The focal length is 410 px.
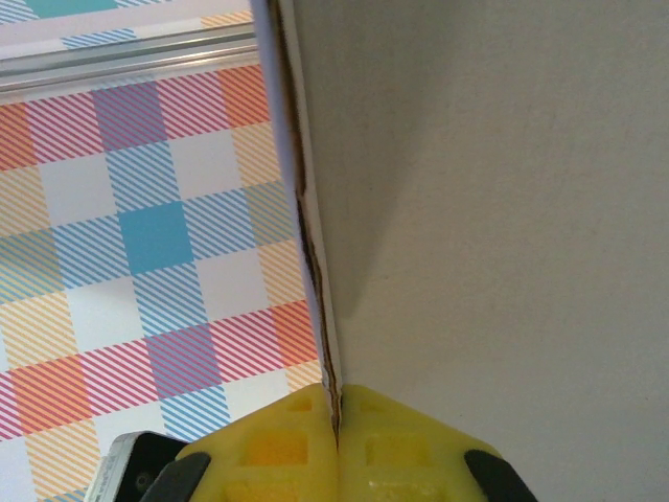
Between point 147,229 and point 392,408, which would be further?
point 147,229

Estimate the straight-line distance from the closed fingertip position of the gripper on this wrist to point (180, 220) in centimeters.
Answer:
53.1

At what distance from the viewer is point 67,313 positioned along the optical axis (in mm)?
550

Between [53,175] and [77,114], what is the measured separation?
0.296 ft

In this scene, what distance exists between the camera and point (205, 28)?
0.557 m

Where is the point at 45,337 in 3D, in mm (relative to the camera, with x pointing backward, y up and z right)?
(-545, -114, -381)

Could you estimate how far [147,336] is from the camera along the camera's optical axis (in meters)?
0.561

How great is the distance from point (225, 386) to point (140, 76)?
451 mm

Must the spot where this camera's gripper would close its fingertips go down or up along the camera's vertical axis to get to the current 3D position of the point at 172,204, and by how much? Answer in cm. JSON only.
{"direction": "up", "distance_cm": 10.2}

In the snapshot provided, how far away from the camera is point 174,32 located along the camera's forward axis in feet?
1.808

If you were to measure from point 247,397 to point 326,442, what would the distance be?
54.5cm

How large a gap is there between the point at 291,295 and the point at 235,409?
0.576ft

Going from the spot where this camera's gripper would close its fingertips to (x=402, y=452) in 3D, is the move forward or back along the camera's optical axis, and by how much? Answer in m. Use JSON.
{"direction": "back", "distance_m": 0.020}

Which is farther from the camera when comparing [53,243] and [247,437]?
[53,243]

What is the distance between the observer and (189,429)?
1.842 feet

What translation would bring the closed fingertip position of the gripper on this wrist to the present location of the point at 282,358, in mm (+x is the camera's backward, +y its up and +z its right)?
(-488, -114, -68)

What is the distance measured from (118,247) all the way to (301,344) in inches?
11.29

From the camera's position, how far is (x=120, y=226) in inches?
22.19

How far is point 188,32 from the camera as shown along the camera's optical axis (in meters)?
0.556

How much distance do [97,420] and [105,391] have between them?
0.040 metres

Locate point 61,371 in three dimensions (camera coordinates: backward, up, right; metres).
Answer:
(-0.546, -0.160, -0.360)

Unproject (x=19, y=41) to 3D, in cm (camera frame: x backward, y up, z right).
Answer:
(-51.0, 26.4, -38.8)

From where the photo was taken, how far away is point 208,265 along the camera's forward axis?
57.5 centimetres

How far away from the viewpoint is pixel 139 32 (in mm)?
537
